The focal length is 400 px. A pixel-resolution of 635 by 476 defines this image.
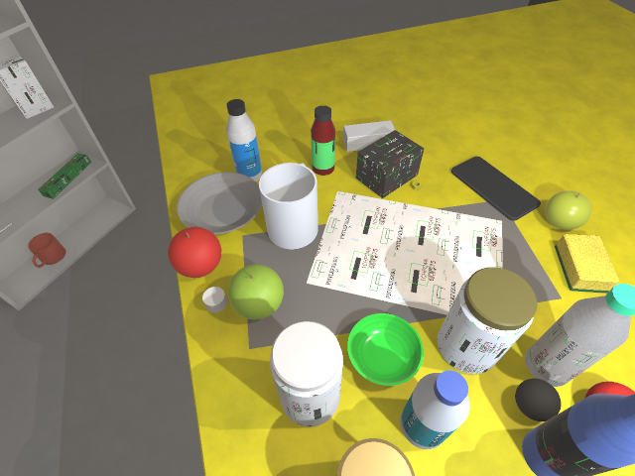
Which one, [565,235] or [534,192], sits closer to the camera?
[565,235]

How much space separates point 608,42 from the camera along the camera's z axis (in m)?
1.085

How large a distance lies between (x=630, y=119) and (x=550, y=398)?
0.731m

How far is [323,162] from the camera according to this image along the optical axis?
2.470 feet

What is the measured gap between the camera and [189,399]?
1.216 meters

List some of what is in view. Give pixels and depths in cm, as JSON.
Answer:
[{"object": "bowl", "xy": [385, 349], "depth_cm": 55.4}, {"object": "phone", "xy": [496, 187], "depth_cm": 73.8}, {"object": "bottle", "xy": [436, 409], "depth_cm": 39.4}]

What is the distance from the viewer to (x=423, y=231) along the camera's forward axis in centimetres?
68.7

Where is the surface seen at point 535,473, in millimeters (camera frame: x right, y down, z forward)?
(252, 273, 460)

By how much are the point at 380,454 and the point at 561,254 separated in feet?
1.506

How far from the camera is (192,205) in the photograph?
0.722m

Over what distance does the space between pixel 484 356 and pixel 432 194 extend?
34.3cm

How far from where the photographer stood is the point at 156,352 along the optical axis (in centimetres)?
131.0

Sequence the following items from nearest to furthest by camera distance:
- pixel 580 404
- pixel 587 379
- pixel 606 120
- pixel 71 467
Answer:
pixel 580 404
pixel 587 379
pixel 606 120
pixel 71 467

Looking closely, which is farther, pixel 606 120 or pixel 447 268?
pixel 606 120

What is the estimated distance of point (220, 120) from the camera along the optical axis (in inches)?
35.32

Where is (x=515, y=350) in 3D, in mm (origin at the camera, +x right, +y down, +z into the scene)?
(276, 157, 554)

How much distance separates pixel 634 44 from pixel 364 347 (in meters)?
1.165

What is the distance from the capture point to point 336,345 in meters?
0.409
